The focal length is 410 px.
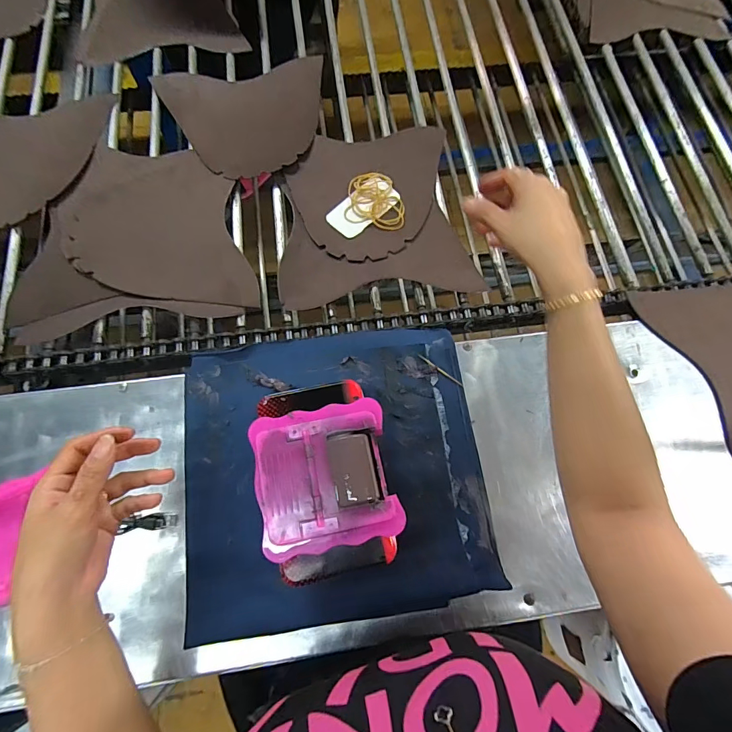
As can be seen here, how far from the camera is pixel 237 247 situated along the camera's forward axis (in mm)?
547

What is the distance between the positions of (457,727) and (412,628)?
20.4 centimetres

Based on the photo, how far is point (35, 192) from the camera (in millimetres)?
599

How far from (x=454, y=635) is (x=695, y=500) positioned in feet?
1.163

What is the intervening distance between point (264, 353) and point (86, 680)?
31.0cm

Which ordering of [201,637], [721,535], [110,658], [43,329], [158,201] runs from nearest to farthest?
[110,658], [201,637], [721,535], [43,329], [158,201]

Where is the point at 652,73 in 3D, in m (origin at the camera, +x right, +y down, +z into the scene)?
(0.474, -0.483, 0.685)

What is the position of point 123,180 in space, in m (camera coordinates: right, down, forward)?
(-0.334, -0.255, 0.571)

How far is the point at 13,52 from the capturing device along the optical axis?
2.099 feet

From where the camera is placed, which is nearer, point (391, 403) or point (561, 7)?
point (391, 403)

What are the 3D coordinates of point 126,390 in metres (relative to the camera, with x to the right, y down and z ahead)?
(-0.268, 0.027, 0.465)

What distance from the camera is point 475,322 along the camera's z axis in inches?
20.88

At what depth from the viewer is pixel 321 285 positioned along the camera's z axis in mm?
533

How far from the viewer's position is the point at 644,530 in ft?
0.991

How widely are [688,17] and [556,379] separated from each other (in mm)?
832

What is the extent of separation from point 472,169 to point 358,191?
179 mm

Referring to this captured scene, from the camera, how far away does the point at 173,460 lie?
44.3cm

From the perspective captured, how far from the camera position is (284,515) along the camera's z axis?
308mm

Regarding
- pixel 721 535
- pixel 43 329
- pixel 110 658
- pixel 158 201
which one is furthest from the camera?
pixel 158 201

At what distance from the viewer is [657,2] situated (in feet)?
2.418

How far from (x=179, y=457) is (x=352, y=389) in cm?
21.5

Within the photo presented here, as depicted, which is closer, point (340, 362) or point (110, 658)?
point (110, 658)

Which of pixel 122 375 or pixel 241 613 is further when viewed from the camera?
pixel 122 375
